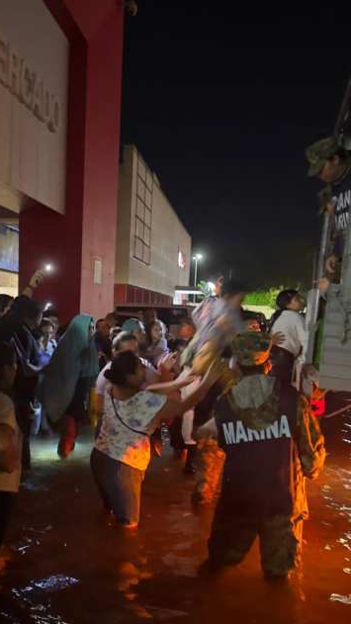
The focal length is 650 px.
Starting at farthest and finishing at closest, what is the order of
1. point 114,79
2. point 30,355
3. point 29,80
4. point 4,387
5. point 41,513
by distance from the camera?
point 114,79 > point 29,80 > point 30,355 > point 41,513 > point 4,387

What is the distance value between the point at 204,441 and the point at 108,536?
147 cm

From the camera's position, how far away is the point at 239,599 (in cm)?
423

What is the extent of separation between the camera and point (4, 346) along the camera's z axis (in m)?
3.93

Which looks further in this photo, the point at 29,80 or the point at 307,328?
the point at 29,80

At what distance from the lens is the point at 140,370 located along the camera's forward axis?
546cm

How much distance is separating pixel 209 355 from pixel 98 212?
30.5ft

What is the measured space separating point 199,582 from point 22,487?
2877 mm

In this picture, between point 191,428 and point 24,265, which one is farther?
point 24,265

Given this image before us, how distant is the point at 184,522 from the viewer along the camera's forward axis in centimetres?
587

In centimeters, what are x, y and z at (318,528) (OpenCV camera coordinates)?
(133, 200, 591)

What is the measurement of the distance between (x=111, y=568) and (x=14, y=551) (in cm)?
83

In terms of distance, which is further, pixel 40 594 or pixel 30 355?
pixel 30 355

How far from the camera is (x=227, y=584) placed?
14.6ft

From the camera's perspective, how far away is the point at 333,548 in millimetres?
5383

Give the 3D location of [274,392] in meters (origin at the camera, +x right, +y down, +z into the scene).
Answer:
(0.65, 0.53, 4.30)

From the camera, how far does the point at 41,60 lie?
1177cm

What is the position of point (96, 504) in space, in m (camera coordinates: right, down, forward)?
(-0.78, 1.91, 6.26)

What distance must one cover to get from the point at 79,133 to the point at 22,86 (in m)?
2.63

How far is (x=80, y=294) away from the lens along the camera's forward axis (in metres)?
13.2

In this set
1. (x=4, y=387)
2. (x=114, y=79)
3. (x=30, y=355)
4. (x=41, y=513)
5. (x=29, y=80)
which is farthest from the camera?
(x=114, y=79)

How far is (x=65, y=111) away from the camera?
43.6 ft

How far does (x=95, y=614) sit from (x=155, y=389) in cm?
219
